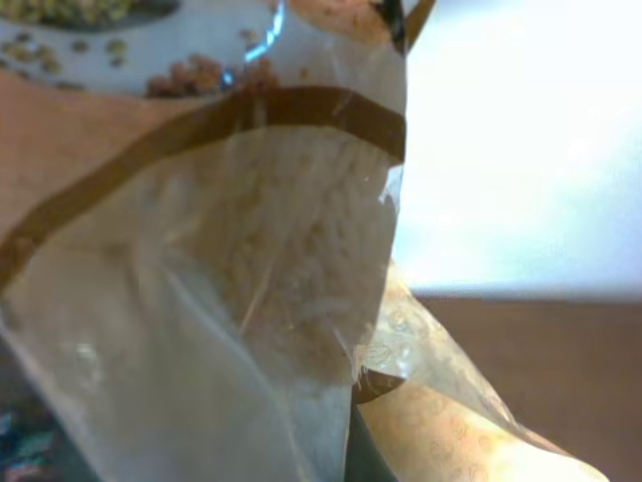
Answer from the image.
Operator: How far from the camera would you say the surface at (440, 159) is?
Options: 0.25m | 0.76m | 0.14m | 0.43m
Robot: 0.43m
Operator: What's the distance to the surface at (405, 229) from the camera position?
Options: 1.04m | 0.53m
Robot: 0.53m
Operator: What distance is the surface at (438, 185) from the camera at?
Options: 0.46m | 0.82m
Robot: 0.46m
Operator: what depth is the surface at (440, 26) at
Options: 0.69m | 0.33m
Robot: 0.33m
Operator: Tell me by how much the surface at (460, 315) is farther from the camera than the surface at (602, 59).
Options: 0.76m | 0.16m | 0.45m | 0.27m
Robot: 0.27m
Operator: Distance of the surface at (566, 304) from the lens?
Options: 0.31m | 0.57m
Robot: 0.57m
